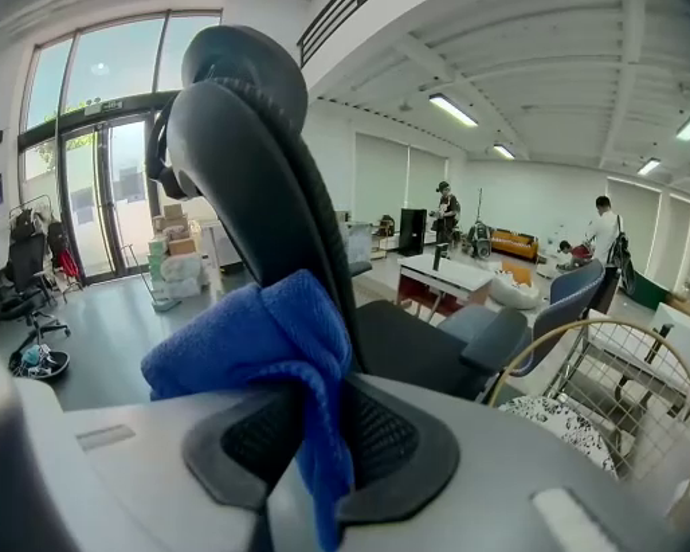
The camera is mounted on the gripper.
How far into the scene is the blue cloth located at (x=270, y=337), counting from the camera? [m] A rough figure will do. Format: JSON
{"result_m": 0.09}
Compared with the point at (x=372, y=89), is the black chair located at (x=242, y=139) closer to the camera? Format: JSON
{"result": true}
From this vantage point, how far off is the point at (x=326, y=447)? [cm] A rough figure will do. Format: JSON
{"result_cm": 9}
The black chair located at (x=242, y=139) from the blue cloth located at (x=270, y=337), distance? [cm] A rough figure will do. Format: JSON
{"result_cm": 9}
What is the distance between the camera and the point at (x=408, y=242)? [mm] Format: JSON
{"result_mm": 4227}
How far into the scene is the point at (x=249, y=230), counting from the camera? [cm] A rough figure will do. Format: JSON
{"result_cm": 8}
